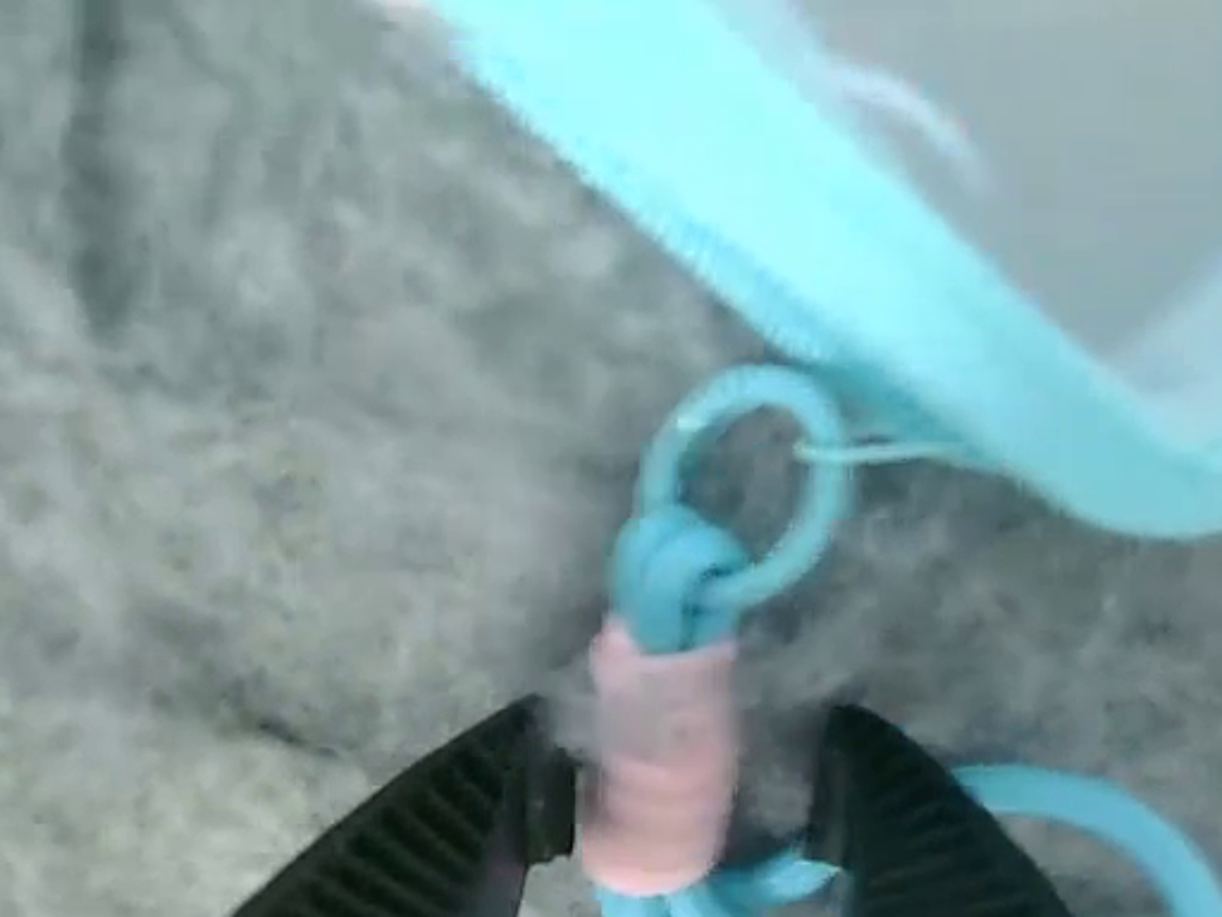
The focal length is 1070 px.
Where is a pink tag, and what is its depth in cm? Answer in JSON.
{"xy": [662, 758], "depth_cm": 11.2}
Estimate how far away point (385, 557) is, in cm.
11.0
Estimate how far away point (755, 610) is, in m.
0.113
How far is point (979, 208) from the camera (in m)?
0.097
